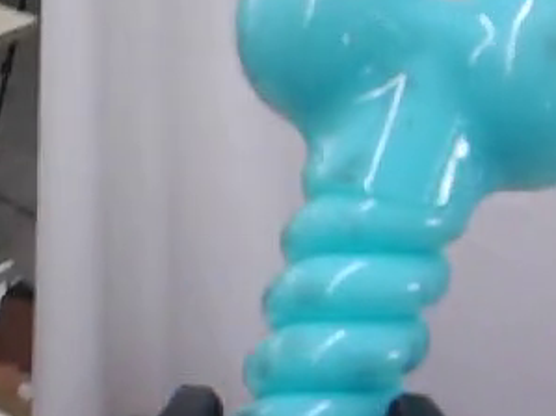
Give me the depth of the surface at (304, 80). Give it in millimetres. Around 122 millimetres
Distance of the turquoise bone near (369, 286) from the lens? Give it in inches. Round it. Around 4 inches
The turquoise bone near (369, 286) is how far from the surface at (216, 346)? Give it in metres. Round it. Around 1.18 metres
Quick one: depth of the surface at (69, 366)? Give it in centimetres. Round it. Around 133 centimetres
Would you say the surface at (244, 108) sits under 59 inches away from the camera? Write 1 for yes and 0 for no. 1
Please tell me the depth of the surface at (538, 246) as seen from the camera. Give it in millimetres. Around 1002 millimetres
